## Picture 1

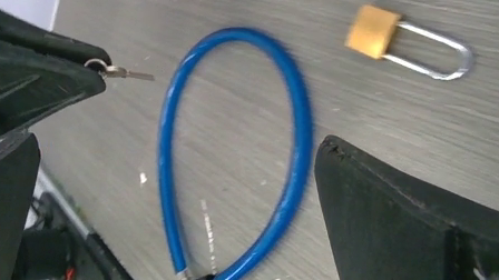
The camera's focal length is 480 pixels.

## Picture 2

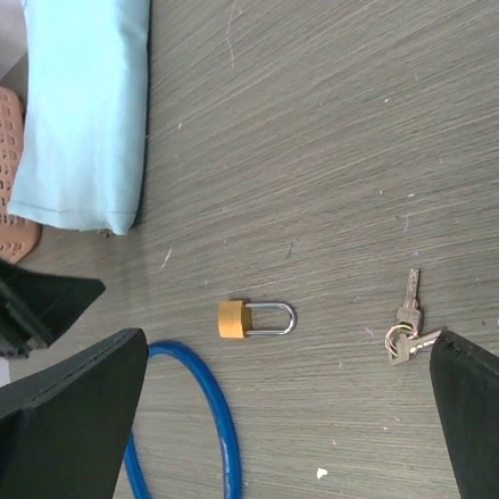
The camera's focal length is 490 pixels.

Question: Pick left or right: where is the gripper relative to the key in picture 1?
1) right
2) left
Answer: 1) right

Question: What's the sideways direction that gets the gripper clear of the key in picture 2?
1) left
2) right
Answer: 1) left

